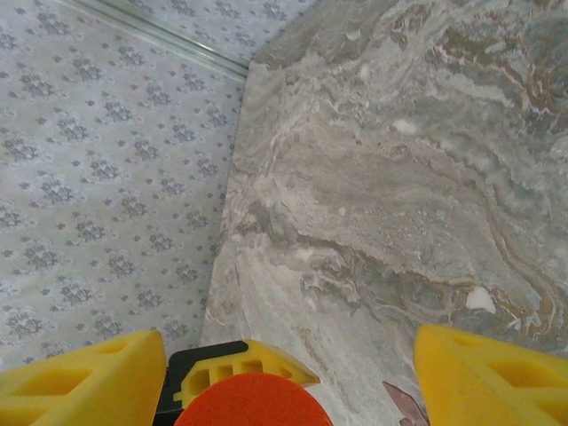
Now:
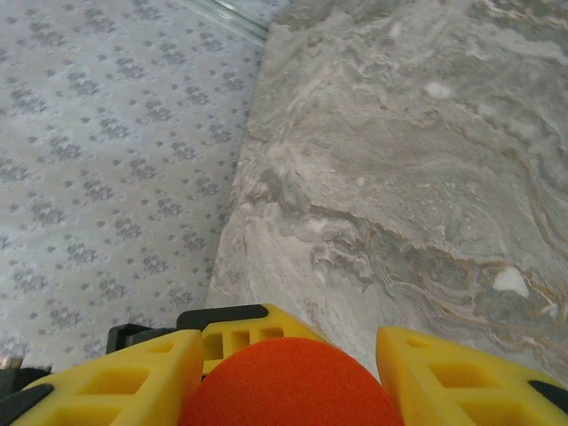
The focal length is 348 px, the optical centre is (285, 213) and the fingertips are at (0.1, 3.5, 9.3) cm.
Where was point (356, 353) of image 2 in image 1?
[349, 376]
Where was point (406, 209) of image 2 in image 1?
[385, 236]
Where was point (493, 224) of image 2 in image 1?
[462, 248]
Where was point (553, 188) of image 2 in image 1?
[508, 215]
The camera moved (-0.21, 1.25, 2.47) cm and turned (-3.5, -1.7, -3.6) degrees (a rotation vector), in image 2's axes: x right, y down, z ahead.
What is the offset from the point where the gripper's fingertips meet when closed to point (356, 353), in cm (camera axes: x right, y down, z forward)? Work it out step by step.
Match in image 1: (349, 376)
Lens distortion: small
Corrected for the turn = (349, 376) rotated by (3.5, 1.7, 3.6) degrees = (348, 355)
Shift in x = 348 − 356 = -8 px, too small to triangulate
Depth by eye ≈ 32.6 cm
Right of the camera = (x − centre x) × depth / focal length = (356 − 285) × 32.6 / 348 = 6.7 cm
Down from the camera = (y − centre y) × depth / focal length = (353 − 213) × 32.6 / 348 = 13.1 cm
Offset = (right, down, depth) − fingertips = (6.7, 13.1, 32.6) − (0.1, 3.5, 9.3) = (6.6, 9.6, 23.3) cm
Would the fingertips close on that exact spot? no
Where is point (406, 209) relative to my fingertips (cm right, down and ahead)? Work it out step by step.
Match in image 1: (385, 236)
Lens distortion: small, but there's too little parallax to triangulate reliably
Depth by eye ≈ 31.4 cm
Right of the camera = (x − centre x) × depth / focal length = (406 − 285) × 31.4 / 348 = 10.9 cm
Down from the camera = (y − centre y) × depth / focal length = (209 − 213) × 31.4 / 348 = -0.4 cm
Offset = (right, down, depth) − fingertips = (10.9, -0.4, 31.4) − (0.1, 3.5, 9.3) = (10.8, -3.9, 22.1) cm
Would the fingertips close on that exact spot? no
